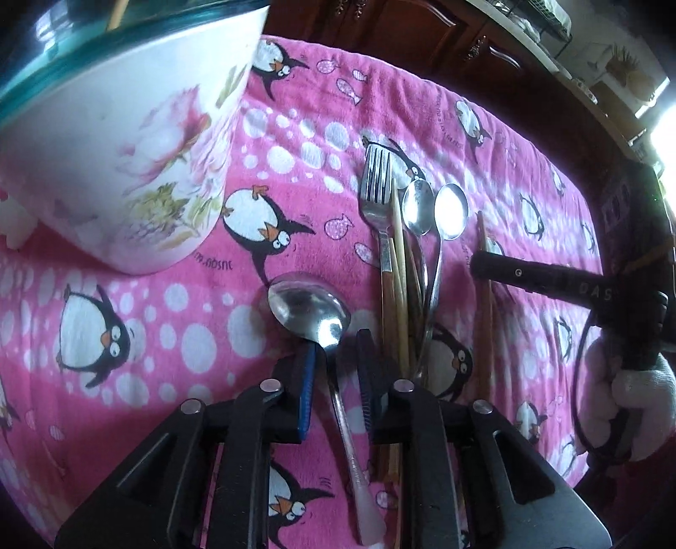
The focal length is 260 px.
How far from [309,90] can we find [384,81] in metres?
0.07

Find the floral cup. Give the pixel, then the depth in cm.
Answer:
[127,161], 4.5 cm

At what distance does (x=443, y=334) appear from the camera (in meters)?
0.15

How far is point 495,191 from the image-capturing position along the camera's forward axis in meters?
0.22

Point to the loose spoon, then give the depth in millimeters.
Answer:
[311,311], 111 millimeters

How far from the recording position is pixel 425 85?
0.589 feet

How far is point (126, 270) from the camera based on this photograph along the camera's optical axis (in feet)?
0.33

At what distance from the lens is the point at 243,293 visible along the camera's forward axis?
12.0 centimetres

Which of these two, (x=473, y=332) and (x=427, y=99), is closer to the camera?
(x=473, y=332)

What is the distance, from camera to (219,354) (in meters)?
0.11

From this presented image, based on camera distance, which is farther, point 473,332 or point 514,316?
point 514,316

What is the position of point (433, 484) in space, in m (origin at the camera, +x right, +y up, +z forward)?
(0.021, -0.045, 0.039)

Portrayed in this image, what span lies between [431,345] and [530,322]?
0.12 meters

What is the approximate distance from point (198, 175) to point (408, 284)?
0.409 feet

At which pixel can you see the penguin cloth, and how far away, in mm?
(178,338), 102 mm

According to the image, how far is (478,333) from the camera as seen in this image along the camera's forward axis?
155 mm

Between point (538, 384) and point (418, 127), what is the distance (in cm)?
24.3

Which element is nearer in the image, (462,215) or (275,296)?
(275,296)

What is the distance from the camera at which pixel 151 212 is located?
7.1cm

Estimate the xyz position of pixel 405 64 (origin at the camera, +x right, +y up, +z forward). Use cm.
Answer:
(23.0, 68.2, 61.0)
